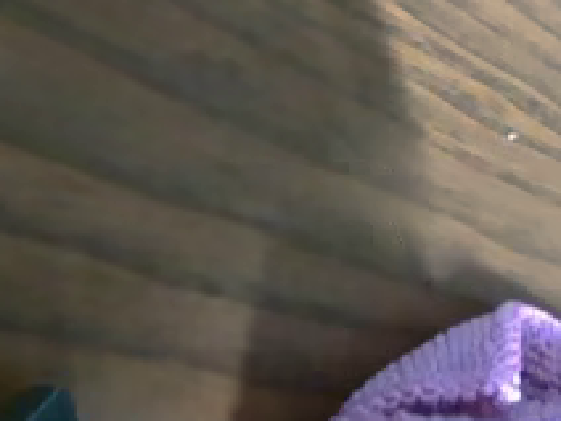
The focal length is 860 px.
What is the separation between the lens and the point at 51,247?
102 mm

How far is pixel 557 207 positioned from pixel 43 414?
12.0 centimetres

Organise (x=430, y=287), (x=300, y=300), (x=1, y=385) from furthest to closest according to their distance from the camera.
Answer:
1. (x=430, y=287)
2. (x=300, y=300)
3. (x=1, y=385)

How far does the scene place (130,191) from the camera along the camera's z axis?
10.8 cm

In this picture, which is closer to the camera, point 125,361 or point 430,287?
point 125,361

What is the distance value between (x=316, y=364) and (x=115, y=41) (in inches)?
2.28

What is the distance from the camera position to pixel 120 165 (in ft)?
0.349

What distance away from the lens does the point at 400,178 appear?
14.2 centimetres

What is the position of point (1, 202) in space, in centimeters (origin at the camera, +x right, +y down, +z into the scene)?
(-3.0, -0.1, 9.7)

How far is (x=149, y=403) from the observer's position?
11.3cm

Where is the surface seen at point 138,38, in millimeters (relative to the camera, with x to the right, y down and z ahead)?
(-17, -21, 106)

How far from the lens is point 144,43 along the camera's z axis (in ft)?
0.350

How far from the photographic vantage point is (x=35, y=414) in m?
0.091

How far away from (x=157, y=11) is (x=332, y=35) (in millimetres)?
31

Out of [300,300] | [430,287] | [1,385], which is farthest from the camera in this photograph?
[430,287]

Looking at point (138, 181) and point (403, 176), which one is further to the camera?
point (403, 176)

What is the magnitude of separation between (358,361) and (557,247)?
2.46 inches

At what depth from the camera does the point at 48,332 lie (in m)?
0.103

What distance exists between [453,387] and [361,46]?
0.054 meters

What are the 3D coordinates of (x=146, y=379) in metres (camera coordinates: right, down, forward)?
(-0.017, 0.021, 0.113)

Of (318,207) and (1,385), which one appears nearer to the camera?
(1,385)

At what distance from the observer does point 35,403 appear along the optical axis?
9.3 cm

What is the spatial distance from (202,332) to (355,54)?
0.048 m
